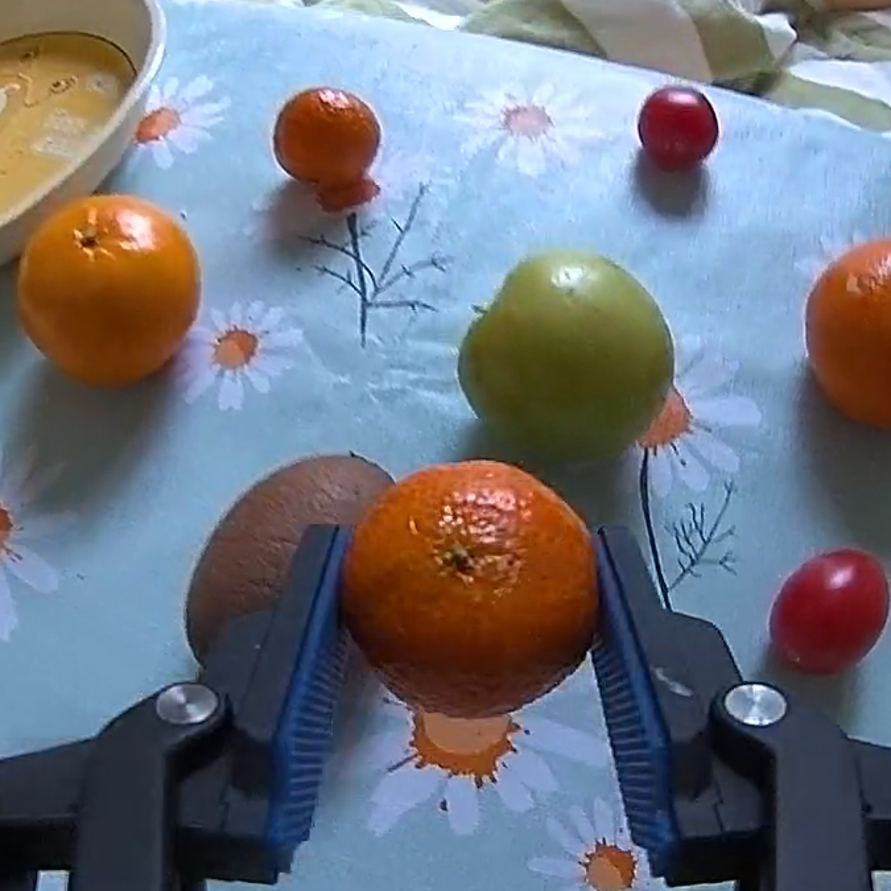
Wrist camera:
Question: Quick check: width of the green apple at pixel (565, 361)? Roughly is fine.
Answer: Side to side, the width of the green apple at pixel (565, 361) is about 5 cm.

